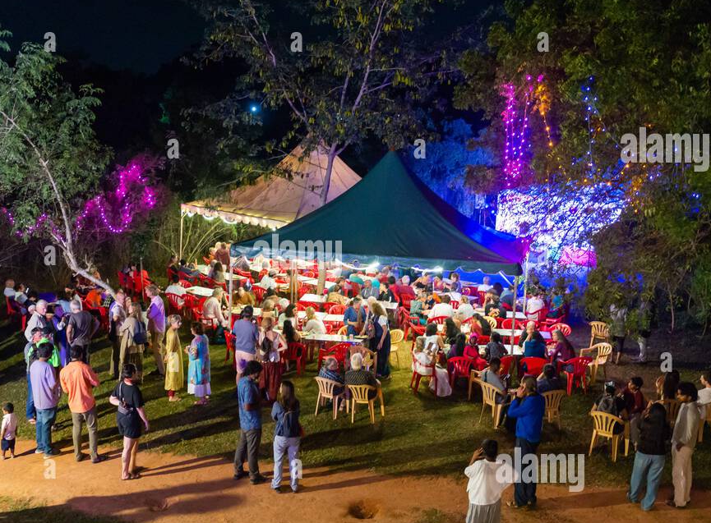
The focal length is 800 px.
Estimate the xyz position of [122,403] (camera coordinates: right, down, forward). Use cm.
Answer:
(-244, 148, 813)

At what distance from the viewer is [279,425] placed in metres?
8.02

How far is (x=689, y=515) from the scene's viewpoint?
806 centimetres

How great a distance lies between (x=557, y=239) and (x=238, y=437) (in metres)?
6.01

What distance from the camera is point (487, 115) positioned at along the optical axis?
15675 mm

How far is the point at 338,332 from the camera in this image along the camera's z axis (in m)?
12.5

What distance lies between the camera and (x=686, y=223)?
9136 mm

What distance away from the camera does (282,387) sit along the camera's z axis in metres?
8.00

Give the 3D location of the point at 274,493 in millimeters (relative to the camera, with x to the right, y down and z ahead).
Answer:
(-846, 2410, 8156)

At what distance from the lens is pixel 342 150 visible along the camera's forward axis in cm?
1951

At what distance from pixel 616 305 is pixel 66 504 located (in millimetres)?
7275

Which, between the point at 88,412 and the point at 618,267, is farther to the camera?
the point at 618,267

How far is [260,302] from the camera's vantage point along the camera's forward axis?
15.3 meters

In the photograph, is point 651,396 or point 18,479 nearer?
point 18,479

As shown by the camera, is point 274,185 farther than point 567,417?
Yes

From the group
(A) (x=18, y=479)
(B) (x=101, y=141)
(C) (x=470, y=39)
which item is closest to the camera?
(A) (x=18, y=479)

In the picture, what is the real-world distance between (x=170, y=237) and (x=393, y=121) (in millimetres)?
6544

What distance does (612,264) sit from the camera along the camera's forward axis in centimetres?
1048

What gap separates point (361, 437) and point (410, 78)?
33.6 ft

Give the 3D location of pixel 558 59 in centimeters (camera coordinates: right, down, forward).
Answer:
(309, -309, 1262)

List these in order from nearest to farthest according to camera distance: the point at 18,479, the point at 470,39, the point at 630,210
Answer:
the point at 18,479 < the point at 630,210 < the point at 470,39

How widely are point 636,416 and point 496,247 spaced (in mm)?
3591

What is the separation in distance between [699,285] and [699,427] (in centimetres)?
688
